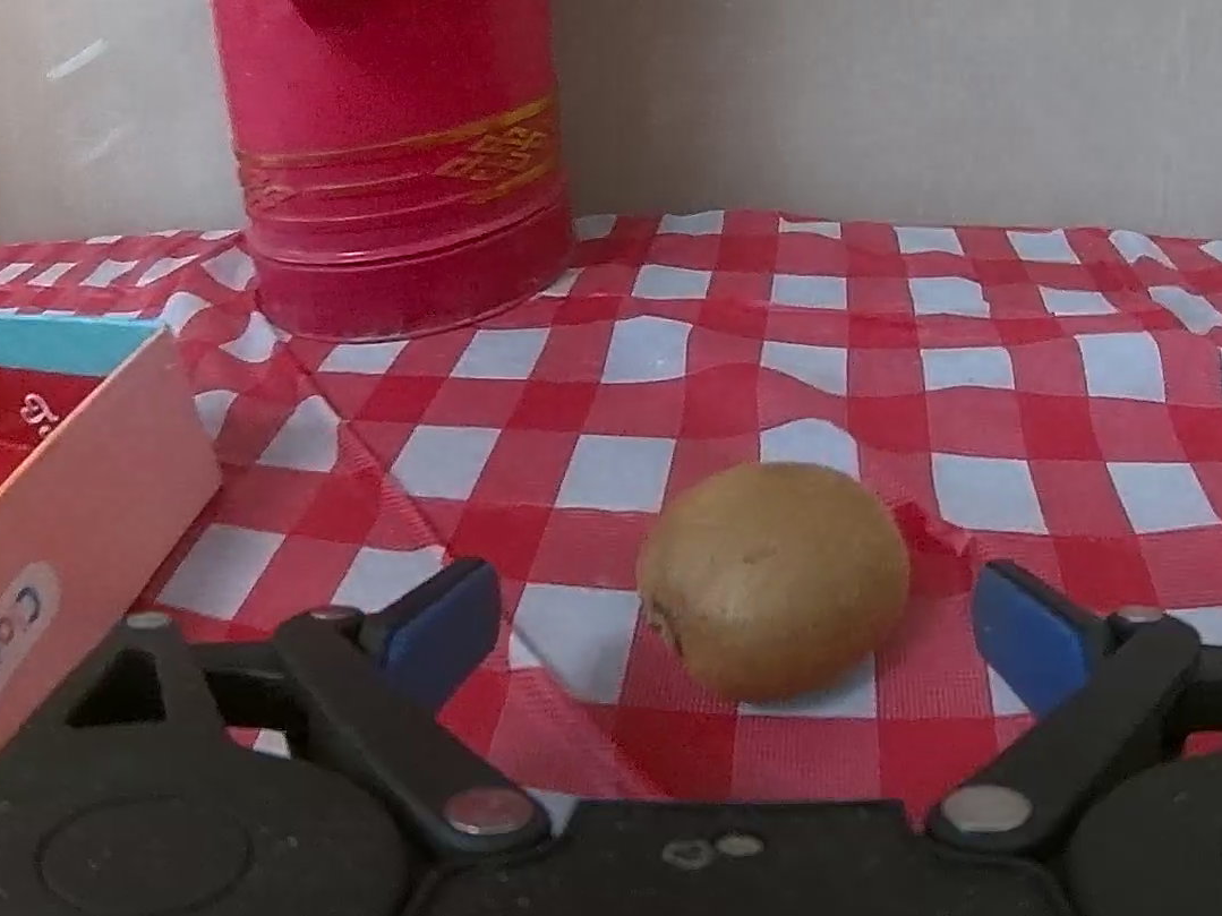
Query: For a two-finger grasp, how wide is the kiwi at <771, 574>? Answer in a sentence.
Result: The width across the kiwi at <771, 574> works out to 5.2 centimetres.
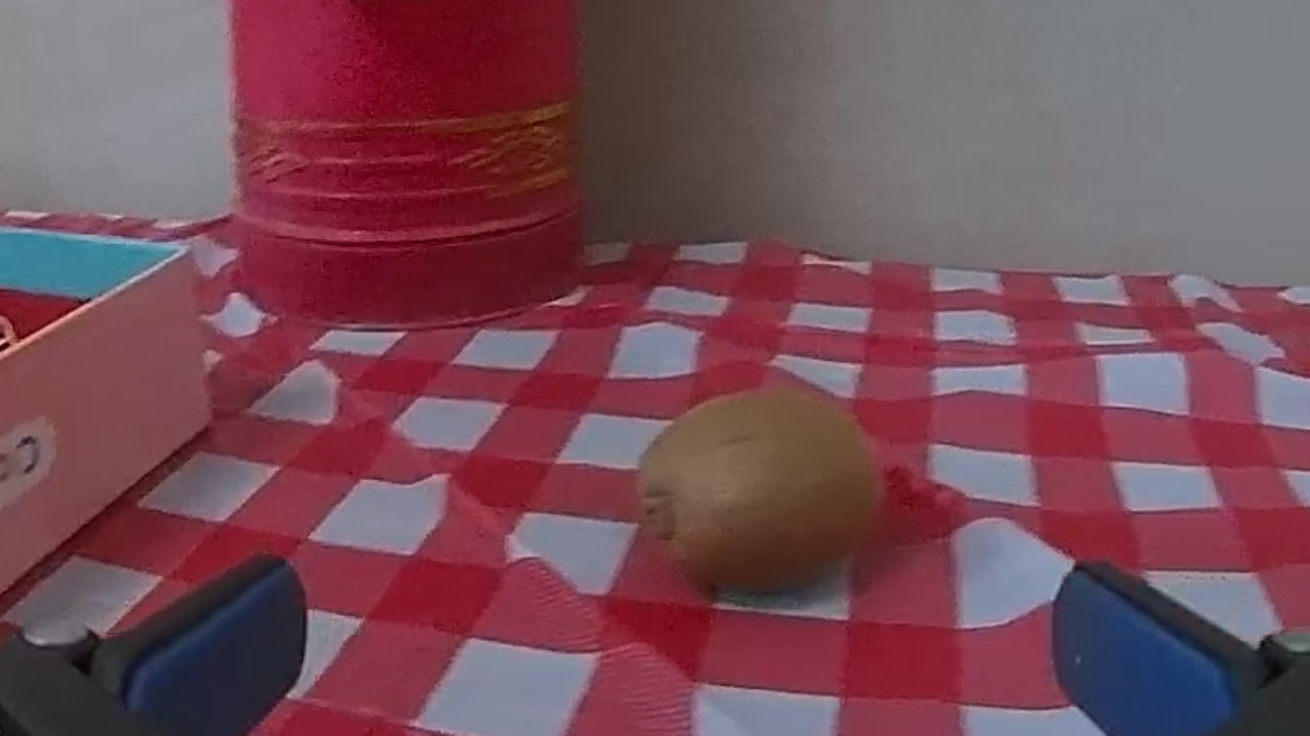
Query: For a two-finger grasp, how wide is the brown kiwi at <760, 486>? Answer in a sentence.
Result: The width across the brown kiwi at <760, 486> works out to 5.5 centimetres.
